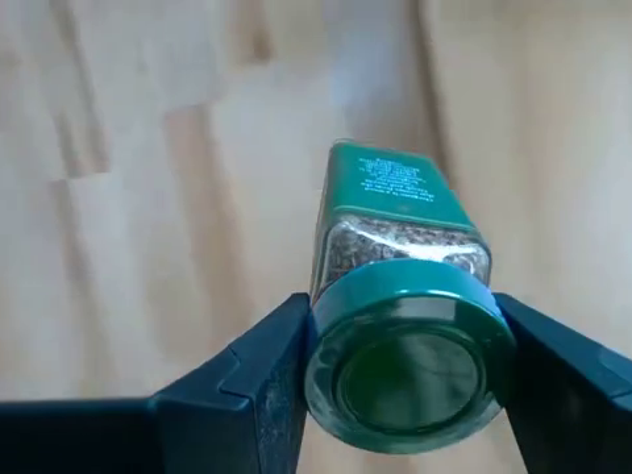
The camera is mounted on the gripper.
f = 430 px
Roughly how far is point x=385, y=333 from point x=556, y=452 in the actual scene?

The straight-line distance between point x=385, y=333 and point x=556, y=452 is 3.5 centimeters.

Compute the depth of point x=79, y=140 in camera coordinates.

The distance from the camera to point x=79, y=140 comes out to 31.9 centimeters.

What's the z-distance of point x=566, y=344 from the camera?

The z-distance from the camera to point x=566, y=344 is 7.2 centimeters.

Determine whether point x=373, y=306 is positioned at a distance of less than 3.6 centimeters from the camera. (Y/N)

N

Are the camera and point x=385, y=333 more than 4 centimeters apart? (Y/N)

Y

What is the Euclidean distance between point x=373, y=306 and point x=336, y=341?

A straight line from point x=373, y=306 to point x=336, y=341 would be 1.0 centimeters long.

